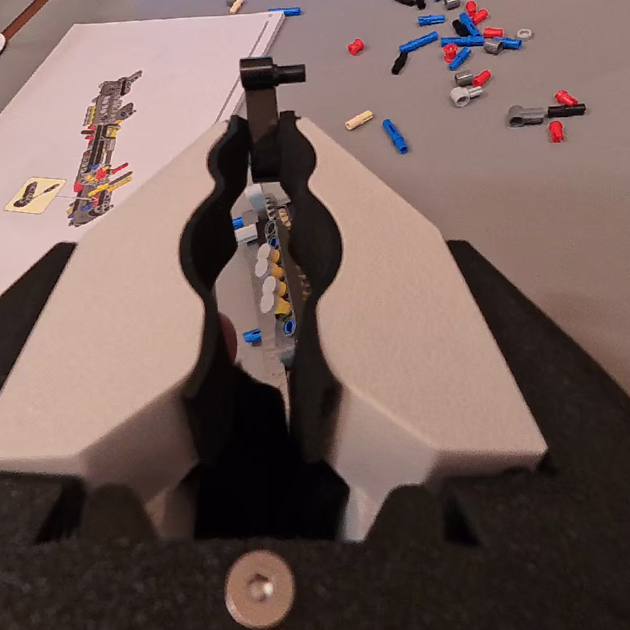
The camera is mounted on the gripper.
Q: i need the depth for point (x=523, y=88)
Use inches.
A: Looks like 11.4 inches.
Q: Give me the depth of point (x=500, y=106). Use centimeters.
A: It's roughly 28.6 centimeters from the lens.
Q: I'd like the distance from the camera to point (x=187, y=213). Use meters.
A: Point (x=187, y=213) sits about 0.098 meters away.
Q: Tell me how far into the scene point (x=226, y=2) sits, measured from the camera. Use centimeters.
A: Roughly 39.0 centimeters.
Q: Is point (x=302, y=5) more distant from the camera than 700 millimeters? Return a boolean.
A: false
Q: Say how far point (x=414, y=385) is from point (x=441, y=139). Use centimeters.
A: About 23.6 centimeters, straight-line.
